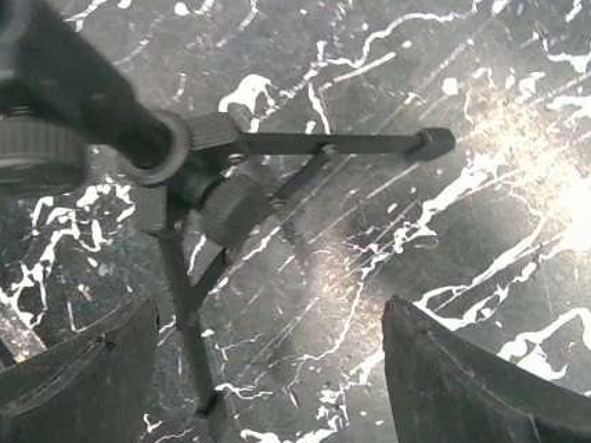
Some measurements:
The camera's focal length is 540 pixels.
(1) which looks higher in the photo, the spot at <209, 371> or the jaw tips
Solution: the jaw tips
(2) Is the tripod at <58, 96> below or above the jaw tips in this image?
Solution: above
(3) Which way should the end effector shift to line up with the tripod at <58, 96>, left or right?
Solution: left
